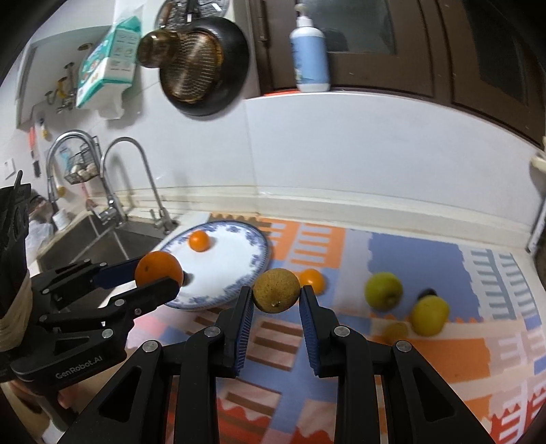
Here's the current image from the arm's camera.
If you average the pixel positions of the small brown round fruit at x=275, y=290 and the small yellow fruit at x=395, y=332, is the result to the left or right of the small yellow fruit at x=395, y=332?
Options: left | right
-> left
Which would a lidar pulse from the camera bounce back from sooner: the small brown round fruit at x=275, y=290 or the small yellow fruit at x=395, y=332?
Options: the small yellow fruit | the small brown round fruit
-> the small brown round fruit
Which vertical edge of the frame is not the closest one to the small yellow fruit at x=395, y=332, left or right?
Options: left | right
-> left
